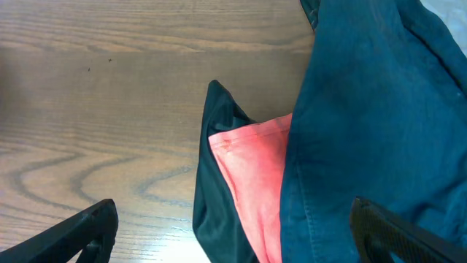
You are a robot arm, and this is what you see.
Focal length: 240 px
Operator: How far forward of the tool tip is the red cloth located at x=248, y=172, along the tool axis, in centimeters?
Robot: To be level with the red cloth located at x=248, y=172, the gripper must still advance 18.4 centimeters.
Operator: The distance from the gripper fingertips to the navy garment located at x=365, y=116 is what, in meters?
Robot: The navy garment located at x=365, y=116 lies roughly 0.247 meters from the fingertips.
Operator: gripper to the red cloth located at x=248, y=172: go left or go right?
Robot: Measured against the claw, the red cloth located at x=248, y=172 lies right.
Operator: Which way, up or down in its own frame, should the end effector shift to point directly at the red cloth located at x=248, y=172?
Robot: In gripper coordinates, pointing straight at the red cloth located at x=248, y=172 requires the gripper to move down.
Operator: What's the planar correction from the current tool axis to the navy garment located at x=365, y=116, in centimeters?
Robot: Aligning the claw with the navy garment located at x=365, y=116 in the gripper frame takes 15.6 centimeters right and 2.9 centimeters down.
